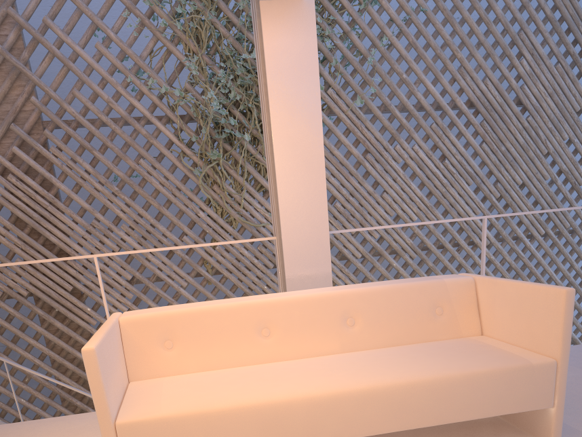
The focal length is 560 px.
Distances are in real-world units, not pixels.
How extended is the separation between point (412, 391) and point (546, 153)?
3318 mm

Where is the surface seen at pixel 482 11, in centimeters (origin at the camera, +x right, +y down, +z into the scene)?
(107, -106, 383)

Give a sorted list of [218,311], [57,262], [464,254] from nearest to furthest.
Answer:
[218,311], [57,262], [464,254]

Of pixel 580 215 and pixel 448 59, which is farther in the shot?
pixel 580 215

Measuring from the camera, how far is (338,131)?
140 inches

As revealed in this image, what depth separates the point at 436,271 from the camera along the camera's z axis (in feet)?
12.3

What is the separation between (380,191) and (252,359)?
3.76m

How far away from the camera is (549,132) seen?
3964 millimetres

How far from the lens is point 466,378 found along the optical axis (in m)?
1.13

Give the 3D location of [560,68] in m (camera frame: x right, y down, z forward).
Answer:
(1.62, -0.83, 3.98)

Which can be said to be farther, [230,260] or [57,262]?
[230,260]

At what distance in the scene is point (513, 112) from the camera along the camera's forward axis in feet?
12.8

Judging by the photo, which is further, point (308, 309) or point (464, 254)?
point (464, 254)

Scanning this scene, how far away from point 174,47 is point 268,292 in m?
1.26

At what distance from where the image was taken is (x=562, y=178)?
5304 millimetres

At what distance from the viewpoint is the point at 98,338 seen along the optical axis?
3.57 feet

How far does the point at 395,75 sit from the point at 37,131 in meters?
2.82

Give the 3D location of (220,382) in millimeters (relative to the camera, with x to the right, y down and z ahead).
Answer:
(-157, 333, 1192)

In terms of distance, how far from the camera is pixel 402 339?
4.78 feet

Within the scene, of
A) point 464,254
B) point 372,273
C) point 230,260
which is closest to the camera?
point 230,260

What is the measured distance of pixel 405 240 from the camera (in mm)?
3681

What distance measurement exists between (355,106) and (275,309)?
91.8 inches

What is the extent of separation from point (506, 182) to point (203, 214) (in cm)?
192
